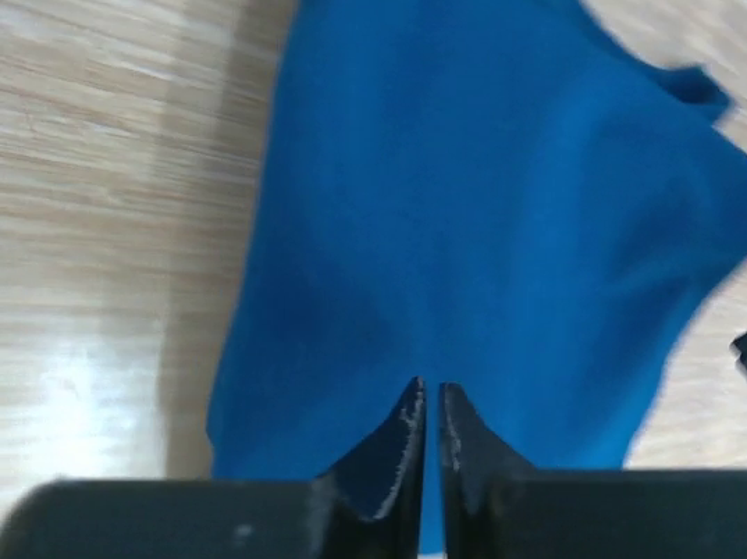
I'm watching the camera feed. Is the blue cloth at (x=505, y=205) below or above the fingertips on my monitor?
In the picture, the blue cloth at (x=505, y=205) is above the fingertips.

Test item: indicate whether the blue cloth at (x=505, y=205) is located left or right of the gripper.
It's right for the blue cloth at (x=505, y=205).

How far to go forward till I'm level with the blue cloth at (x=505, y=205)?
Around 7.5 cm forward.

